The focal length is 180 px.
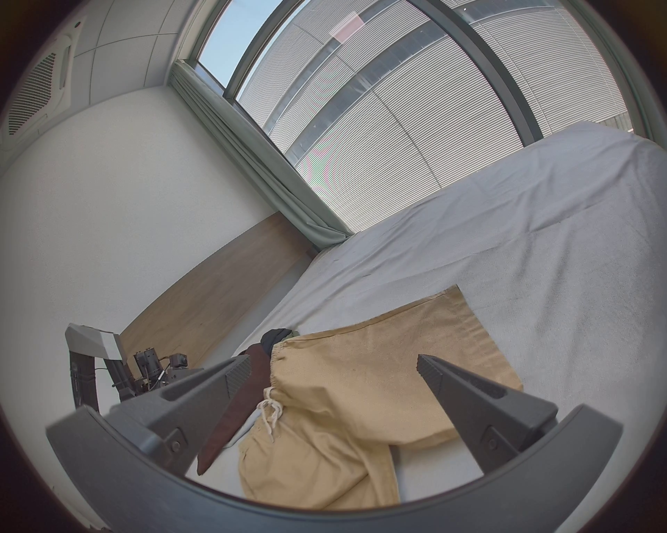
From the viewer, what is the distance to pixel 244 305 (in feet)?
3.17

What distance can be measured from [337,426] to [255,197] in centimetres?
146.3

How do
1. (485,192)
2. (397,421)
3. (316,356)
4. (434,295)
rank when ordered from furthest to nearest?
(485,192), (316,356), (434,295), (397,421)

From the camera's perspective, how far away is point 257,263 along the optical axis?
1.11 metres

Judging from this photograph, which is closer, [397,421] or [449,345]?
[397,421]

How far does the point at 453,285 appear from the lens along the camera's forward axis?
0.29 meters

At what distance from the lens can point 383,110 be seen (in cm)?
80.9

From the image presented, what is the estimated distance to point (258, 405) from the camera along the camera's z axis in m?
0.33

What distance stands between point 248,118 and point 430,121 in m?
1.34

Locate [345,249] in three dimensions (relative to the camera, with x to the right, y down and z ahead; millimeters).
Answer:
(79, -102, 1048)

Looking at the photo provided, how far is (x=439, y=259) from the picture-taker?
0.40 metres

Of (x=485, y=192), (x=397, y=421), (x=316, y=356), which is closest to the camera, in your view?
(x=397, y=421)

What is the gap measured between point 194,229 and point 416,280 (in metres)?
1.20

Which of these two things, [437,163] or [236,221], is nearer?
[437,163]

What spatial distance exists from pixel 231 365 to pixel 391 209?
1.22 m

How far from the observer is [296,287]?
41.43 inches

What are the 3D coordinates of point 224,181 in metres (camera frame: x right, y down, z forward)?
(-0.805, -0.637, 1.138)

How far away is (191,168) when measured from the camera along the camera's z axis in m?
0.98

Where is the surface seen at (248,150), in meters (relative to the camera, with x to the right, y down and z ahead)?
(-0.609, -0.849, 1.094)

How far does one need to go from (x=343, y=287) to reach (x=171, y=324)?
86.7cm

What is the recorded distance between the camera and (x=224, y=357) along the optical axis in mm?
796

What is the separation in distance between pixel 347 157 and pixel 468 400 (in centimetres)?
126.4

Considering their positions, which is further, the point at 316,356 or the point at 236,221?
the point at 236,221
